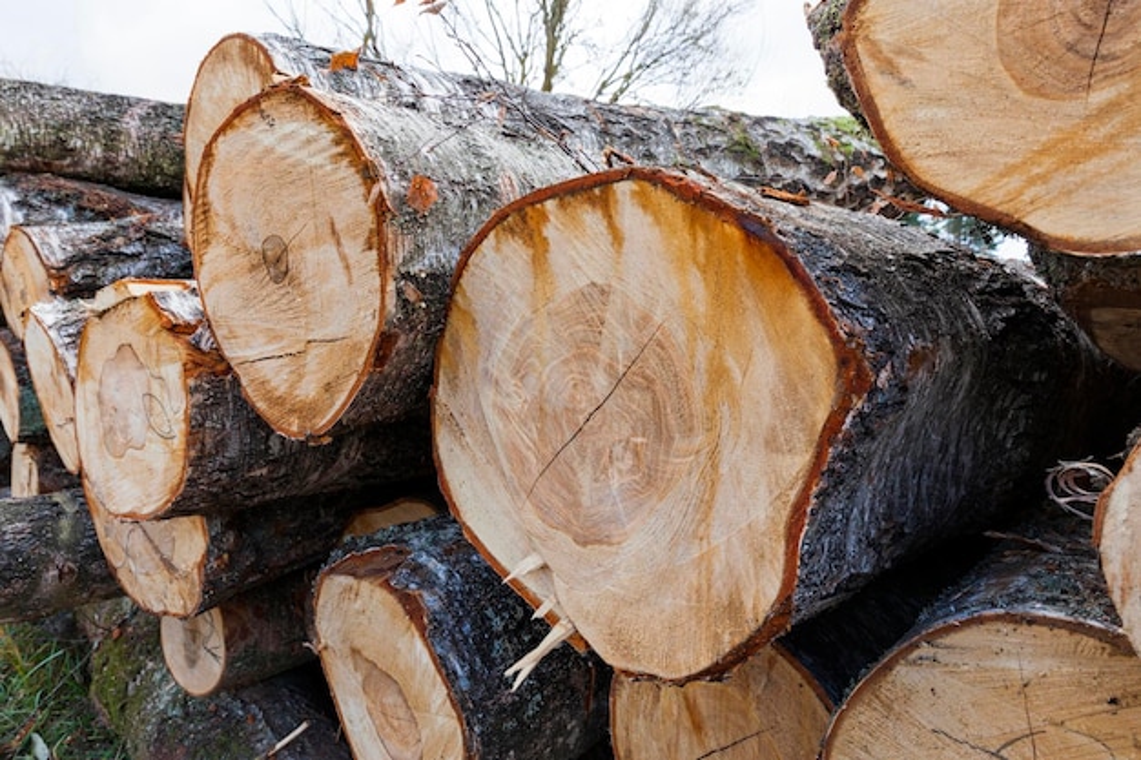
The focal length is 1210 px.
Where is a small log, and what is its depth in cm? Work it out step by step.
Position in the image: (407, 205)
Edges: (194, 248), (872, 144)
Apparent span = √((872 - 194)² + (248 - 144)²) = 686 px
True span ≈ 77.1 cm
Distance = focal length × true span / apparent span = 1210 × 77.1 / 686 = 136.0 cm
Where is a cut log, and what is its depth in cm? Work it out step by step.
Position in the image: (556, 123)
Edges: (201, 73), (912, 188)
Apparent span = √((912 - 201)² + (188 - 73)²) = 720 px
True span ≈ 122.7 cm
Distance = focal length × true span / apparent span = 1210 × 122.7 / 720 = 206.2 cm
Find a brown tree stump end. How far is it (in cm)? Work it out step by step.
Position in the image: (729, 405)
Edges: (434, 427), (1123, 394)
Apparent span = √((1123 - 434)² + (427 - 394)²) = 690 px
True span ≈ 66.0 cm
Distance = focal length × true span / apparent span = 1210 × 66.0 / 690 = 115.7 cm
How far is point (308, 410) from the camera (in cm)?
134.4
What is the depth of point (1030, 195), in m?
1.036
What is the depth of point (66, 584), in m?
1.955
